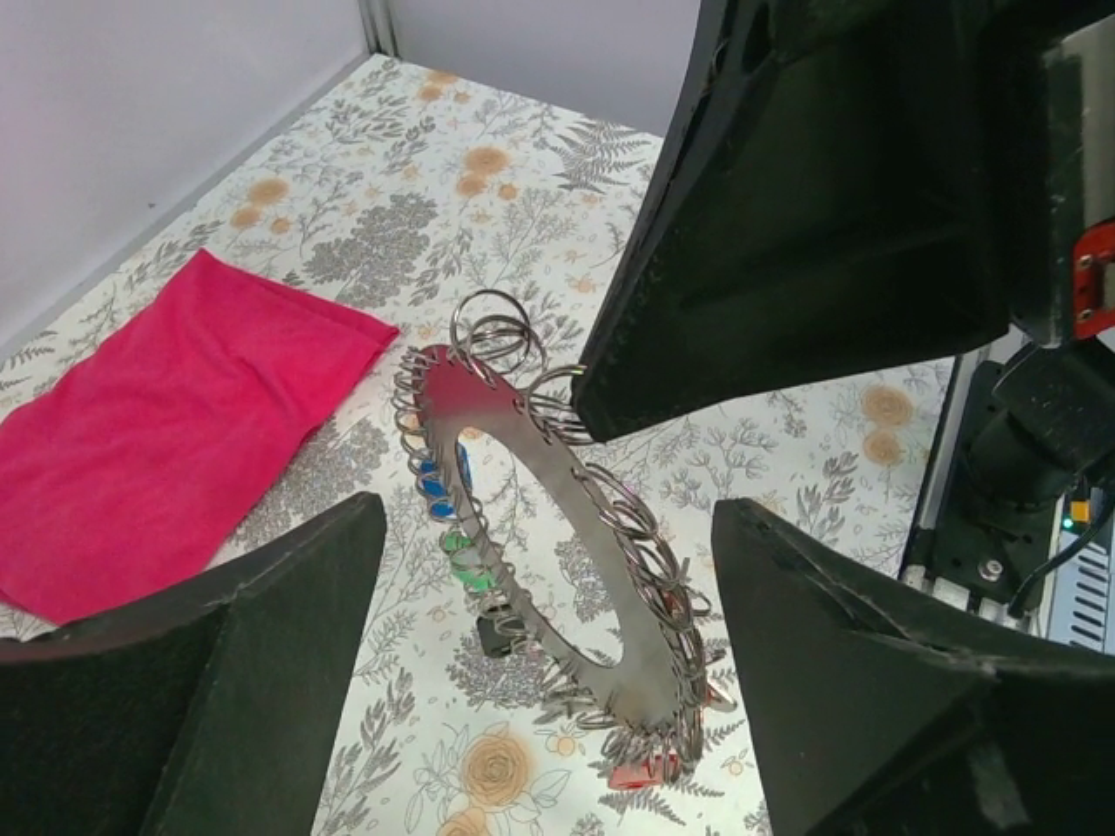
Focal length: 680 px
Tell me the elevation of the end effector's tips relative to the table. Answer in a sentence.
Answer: I'd estimate 12.0 in.
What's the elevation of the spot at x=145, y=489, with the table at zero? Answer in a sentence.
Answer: Its height is 0.7 in.
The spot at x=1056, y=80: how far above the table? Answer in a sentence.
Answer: Its height is 15.4 in.
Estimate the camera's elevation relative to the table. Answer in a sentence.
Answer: It's 17.3 in up.
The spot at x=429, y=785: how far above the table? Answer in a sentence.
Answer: Its height is 0.0 in.
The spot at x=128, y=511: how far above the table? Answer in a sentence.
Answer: Its height is 0.7 in.
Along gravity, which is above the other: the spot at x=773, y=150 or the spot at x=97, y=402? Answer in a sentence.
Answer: It's the spot at x=773, y=150.
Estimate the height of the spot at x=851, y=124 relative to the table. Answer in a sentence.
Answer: Its height is 14.8 in.
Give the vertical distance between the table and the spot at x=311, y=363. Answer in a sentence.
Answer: Its height is 0.7 in.
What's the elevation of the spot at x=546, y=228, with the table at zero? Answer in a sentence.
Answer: Its height is 0.0 in.
